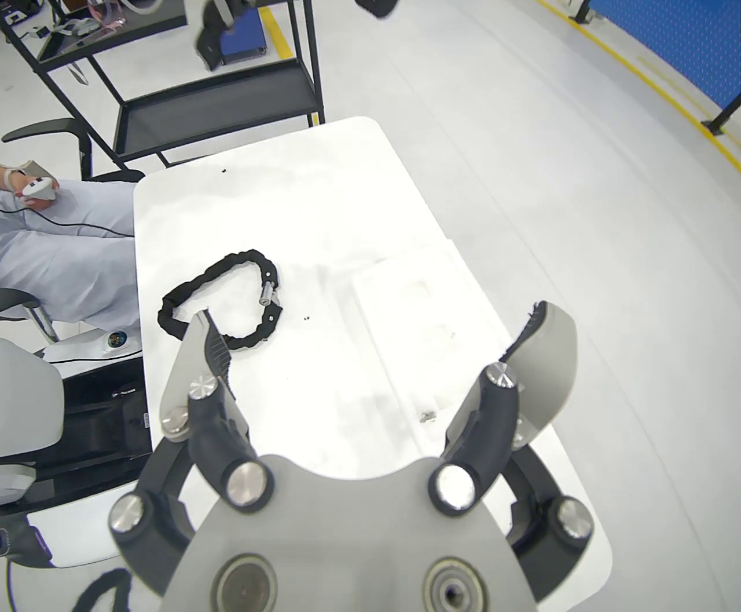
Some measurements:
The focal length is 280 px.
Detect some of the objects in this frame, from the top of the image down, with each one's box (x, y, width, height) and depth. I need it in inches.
black chain lock: [157, 249, 126, 102], 18.3 in
small metal part: [259, 282, 15, 25], 18.4 in
small metal part: [486, 362, 32, 26], 3.1 in
small metal part: [189, 374, 29, 26], 3.5 in
small metal part: [160, 406, 29, 32], 3.2 in
small metal part: [226, 461, 41, 46], 2.3 in
small metal part: [435, 464, 40, 47], 2.2 in
small metal part: [109, 494, 35, 39], 2.6 in
small metal part: [557, 498, 36, 42], 2.5 in
small metal part: [212, 555, 65, 57], 1.8 in

